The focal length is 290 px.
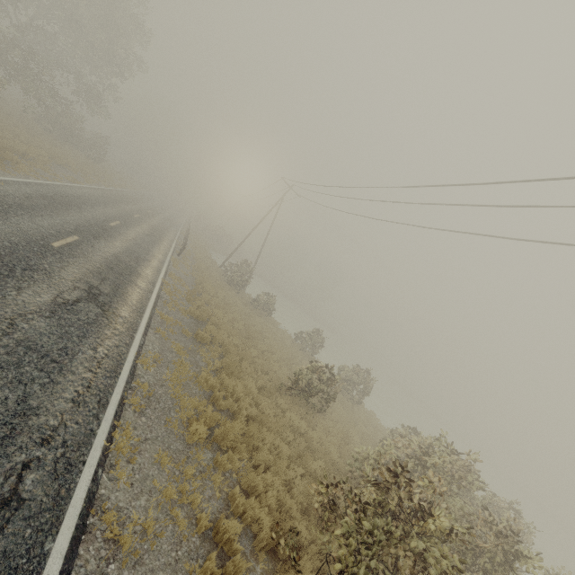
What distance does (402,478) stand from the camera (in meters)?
5.21

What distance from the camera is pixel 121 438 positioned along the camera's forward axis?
5.38m

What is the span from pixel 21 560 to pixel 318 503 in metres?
4.73

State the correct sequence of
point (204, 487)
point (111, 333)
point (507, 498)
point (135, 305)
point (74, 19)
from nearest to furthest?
point (204, 487) < point (111, 333) < point (135, 305) < point (74, 19) < point (507, 498)

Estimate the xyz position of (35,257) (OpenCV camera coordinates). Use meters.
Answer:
(-7.29, -0.87, 8.32)

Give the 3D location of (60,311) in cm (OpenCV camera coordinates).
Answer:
(-561, 59, 711)

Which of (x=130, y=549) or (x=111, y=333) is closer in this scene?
(x=130, y=549)

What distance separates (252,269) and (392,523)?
81.0 ft

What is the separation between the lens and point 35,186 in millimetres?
13680

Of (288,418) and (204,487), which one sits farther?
(288,418)

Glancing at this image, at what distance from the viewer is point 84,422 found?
16.8ft

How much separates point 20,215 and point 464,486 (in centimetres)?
1714

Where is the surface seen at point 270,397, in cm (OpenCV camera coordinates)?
(-69, 454, 1186)

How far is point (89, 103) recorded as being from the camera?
27.0 metres

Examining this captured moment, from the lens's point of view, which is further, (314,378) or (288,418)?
(314,378)

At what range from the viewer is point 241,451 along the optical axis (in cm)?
754

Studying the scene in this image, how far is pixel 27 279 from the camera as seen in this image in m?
7.22

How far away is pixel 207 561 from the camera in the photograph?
176 inches

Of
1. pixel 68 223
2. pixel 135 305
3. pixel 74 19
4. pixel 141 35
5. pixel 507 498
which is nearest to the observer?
pixel 135 305

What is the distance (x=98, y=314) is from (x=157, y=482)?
496 centimetres
